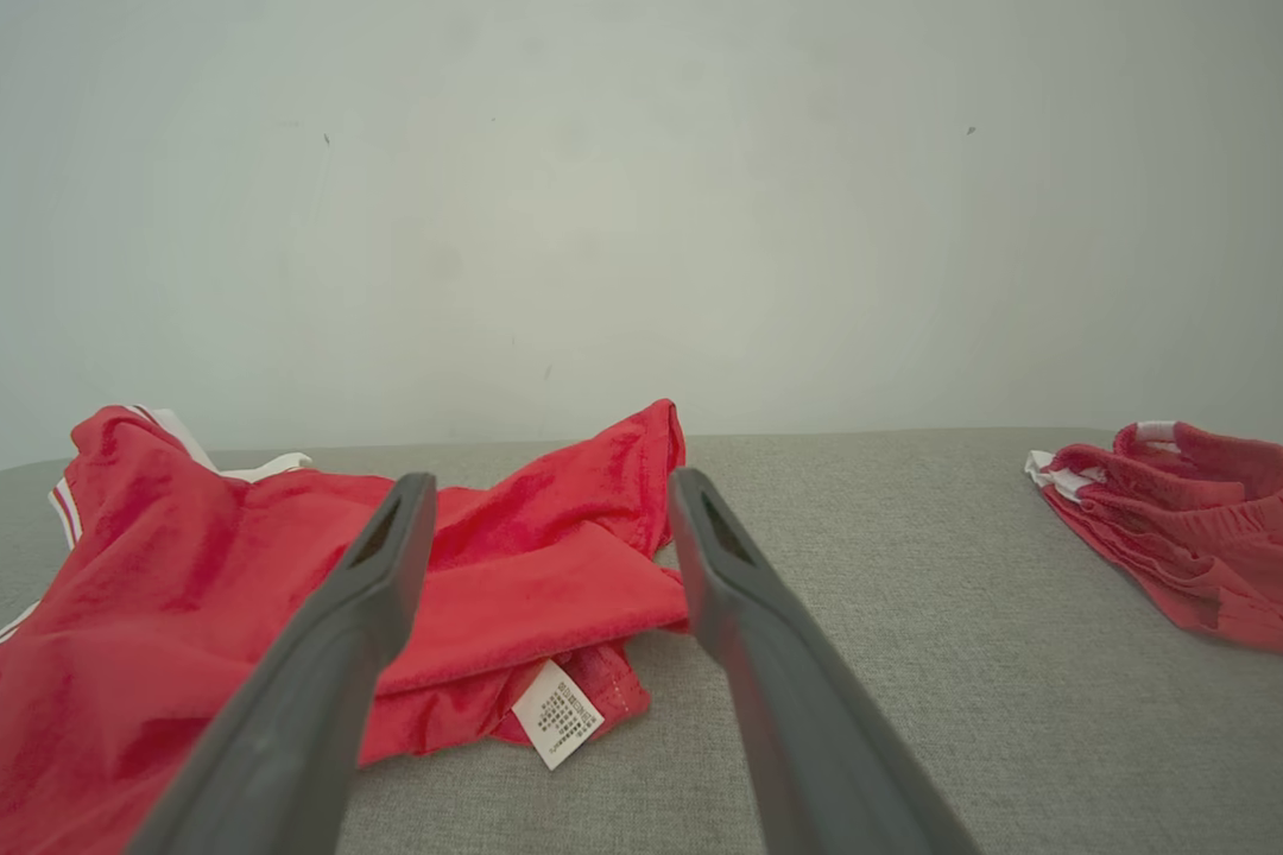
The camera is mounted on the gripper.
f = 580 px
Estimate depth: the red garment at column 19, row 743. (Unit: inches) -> About 8.0 inches from the camera.
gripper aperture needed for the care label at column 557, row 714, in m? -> roughly 0.029 meters
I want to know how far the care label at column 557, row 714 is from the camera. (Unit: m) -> 0.216 meters or so.
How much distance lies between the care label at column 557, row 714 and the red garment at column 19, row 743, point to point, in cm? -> Roughly 19.8 centimeters in a straight line.
